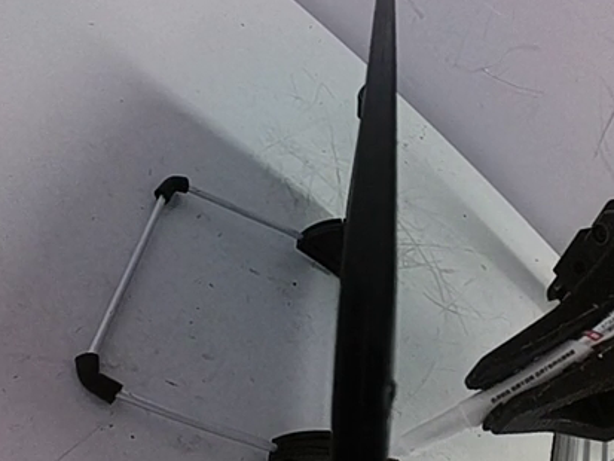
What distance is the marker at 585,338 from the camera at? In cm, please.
13.8
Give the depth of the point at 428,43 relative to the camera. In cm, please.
70.0
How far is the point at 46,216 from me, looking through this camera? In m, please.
0.258
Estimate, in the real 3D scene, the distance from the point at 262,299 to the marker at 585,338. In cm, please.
20.8
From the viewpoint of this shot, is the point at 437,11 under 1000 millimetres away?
yep
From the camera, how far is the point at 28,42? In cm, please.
33.4
